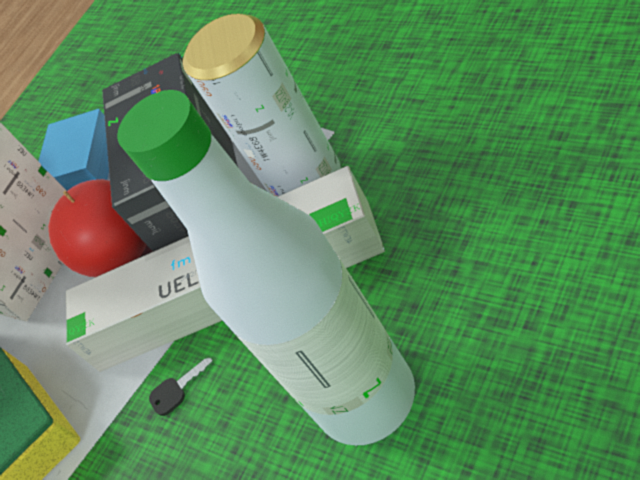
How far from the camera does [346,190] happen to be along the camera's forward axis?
522mm

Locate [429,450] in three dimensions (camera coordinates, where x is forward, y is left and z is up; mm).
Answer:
(447, -57, -110)

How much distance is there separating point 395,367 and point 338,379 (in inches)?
1.82

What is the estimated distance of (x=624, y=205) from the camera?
488 mm

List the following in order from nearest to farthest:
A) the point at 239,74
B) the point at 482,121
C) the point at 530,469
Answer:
the point at 530,469 → the point at 239,74 → the point at 482,121

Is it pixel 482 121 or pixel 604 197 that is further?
pixel 482 121

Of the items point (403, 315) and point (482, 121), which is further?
point (482, 121)

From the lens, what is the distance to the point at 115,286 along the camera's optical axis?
1.804 feet

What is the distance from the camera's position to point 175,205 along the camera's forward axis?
32.9 centimetres

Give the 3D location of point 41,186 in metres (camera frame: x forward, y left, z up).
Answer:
(0.616, 0.201, 0.039)

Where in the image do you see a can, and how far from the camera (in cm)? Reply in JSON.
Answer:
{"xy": [259, 103], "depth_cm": 50.2}

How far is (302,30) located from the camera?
70.0 cm

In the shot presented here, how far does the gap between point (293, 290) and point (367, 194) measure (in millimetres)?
220

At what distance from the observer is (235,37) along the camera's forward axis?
0.492 meters

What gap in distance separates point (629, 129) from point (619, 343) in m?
0.147

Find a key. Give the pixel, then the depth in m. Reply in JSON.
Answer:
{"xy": [174, 390], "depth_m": 0.530}

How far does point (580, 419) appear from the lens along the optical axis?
1.399ft

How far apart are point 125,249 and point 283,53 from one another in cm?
21.9

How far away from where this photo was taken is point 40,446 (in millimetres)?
516
